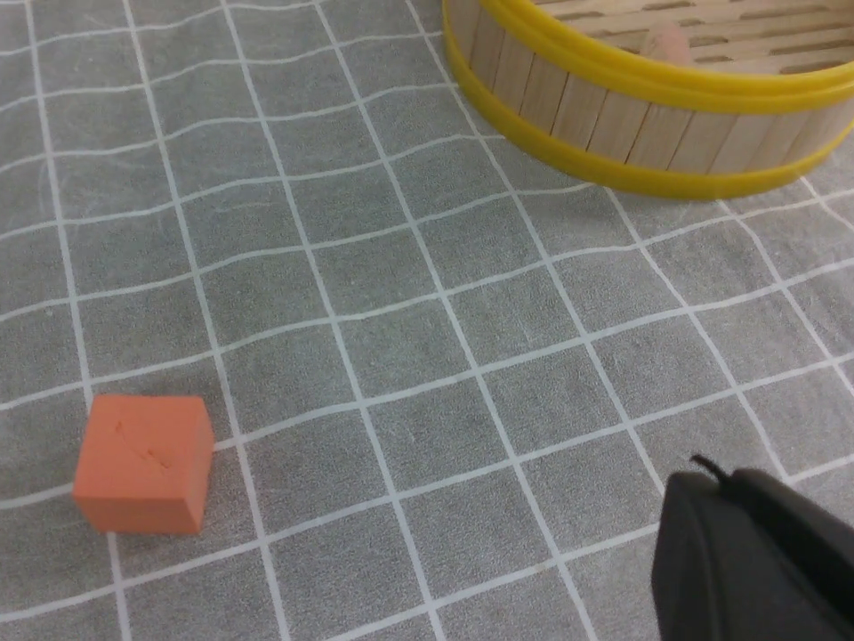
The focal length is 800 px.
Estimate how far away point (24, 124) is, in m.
0.370
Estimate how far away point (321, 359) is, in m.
0.315
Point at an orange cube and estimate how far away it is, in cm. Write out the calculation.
Pixel: (149, 437)
Edge pixels: (141, 532), (145, 396)
Span in pixels = sqrt((145 - 141)^2 + (532 - 396)^2) = 136 px
True span ≈ 4.6 cm
Distance from the camera = focal length * true span / span in pixels = 800 * 4.6 / 136 = 27.1 cm
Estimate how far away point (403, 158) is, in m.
0.376
